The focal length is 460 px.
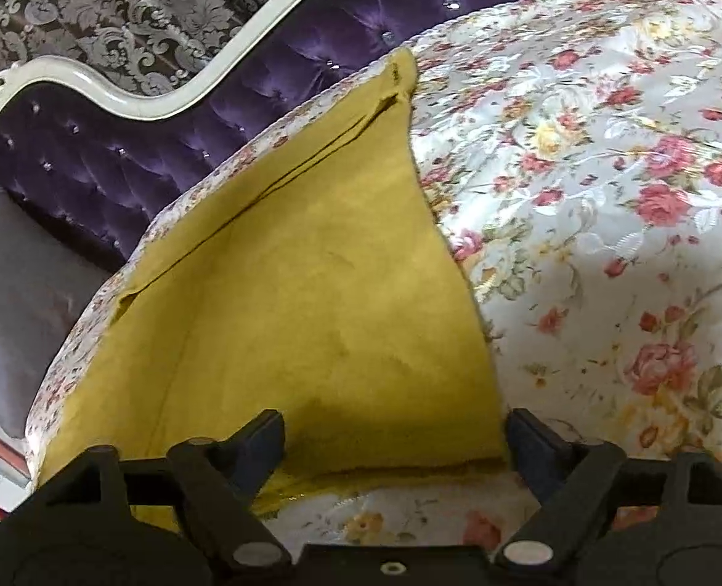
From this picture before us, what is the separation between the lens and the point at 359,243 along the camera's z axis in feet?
0.823

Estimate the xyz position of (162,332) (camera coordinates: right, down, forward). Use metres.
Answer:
(-0.161, 0.030, 0.346)

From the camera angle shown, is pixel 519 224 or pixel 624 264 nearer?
pixel 624 264

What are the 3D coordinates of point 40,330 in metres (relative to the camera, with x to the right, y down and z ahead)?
(-0.559, 0.056, 0.654)

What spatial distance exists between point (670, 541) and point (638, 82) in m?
0.262

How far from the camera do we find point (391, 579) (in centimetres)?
5.1

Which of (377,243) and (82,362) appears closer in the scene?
(377,243)

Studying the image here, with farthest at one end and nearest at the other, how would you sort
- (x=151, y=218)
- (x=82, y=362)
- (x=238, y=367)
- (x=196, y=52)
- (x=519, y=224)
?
(x=151, y=218) → (x=196, y=52) → (x=82, y=362) → (x=238, y=367) → (x=519, y=224)

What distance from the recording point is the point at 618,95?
21.6 centimetres

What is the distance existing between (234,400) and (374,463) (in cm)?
9.5

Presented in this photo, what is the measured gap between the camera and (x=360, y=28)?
0.519m

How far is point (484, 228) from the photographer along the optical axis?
0.209m

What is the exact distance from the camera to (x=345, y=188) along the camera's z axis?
12.17 inches

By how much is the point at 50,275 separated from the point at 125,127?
304 millimetres

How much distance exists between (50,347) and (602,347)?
812 millimetres

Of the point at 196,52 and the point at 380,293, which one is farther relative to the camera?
the point at 196,52

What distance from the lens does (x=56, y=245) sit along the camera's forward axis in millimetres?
725

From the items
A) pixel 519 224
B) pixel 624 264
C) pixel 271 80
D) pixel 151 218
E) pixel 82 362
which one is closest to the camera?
pixel 624 264

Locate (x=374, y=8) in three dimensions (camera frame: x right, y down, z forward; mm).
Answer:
(11, -358, 497)

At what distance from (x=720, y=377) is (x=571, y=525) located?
0.294 ft

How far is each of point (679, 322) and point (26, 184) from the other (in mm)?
1043

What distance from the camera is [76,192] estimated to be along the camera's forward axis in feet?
2.572

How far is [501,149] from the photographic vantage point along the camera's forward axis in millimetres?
223
